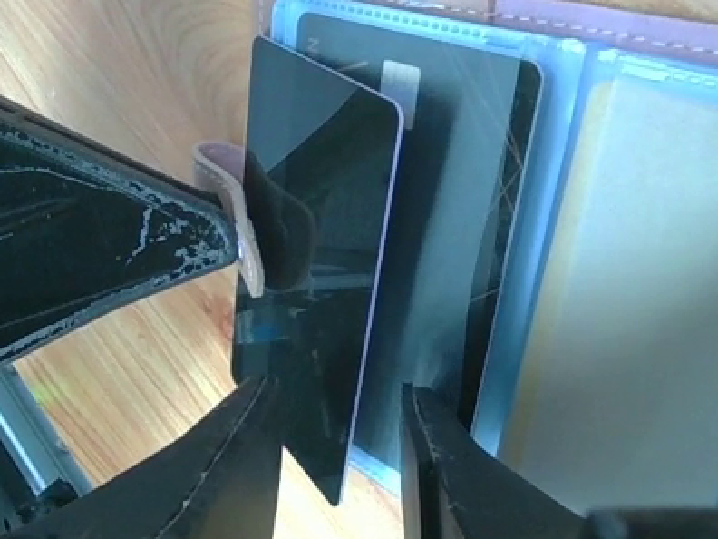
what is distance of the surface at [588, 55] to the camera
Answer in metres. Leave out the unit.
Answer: 0.115
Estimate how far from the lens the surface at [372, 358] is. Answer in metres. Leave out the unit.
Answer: 0.157
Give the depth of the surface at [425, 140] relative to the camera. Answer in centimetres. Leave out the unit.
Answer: 13.7
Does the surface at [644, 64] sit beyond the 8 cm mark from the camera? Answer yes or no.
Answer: Yes.
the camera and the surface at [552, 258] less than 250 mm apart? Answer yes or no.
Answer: Yes.
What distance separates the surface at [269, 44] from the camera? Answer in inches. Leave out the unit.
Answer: 6.3
